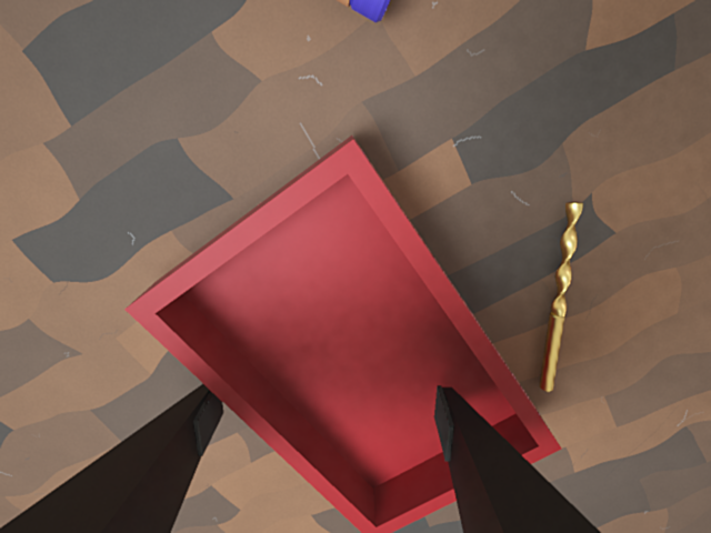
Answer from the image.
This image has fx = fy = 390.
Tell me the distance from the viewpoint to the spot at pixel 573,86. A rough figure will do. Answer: Along the camera's viewing axis, the spot at pixel 573,86 is 11 centimetres out.
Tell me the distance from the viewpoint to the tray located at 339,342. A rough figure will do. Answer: Along the camera's viewing axis, the tray located at 339,342 is 14 centimetres out.
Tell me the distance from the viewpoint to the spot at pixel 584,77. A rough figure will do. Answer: Along the camera's viewing axis, the spot at pixel 584,77 is 11 centimetres out.
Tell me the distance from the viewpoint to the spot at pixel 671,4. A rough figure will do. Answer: Along the camera's viewing axis, the spot at pixel 671,4 is 11 centimetres out.
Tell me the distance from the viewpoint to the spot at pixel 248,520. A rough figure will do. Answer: Along the camera's viewing axis, the spot at pixel 248,520 is 18 centimetres out.
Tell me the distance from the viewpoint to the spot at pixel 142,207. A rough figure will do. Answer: Along the camera's viewing axis, the spot at pixel 142,207 is 12 centimetres out.
